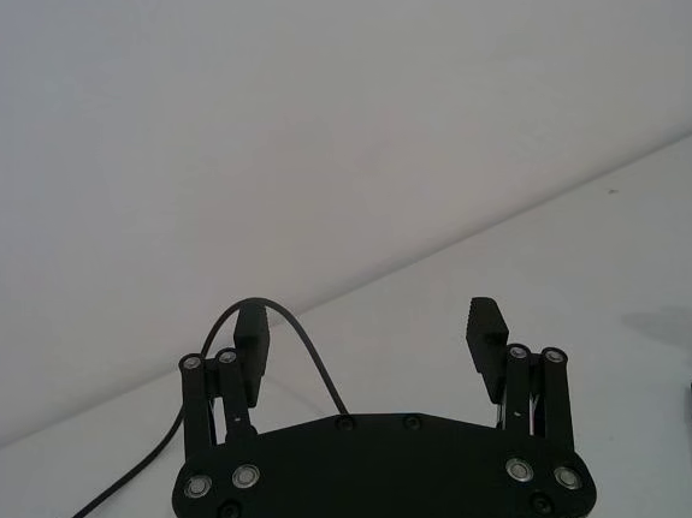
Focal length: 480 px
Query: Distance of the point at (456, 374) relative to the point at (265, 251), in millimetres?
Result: 182 mm
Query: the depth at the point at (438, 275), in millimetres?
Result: 439 mm
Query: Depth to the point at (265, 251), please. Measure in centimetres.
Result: 39.7 cm
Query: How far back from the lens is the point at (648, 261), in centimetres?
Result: 39.6 cm
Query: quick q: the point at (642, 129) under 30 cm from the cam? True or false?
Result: false
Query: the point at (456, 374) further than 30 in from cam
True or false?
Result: false
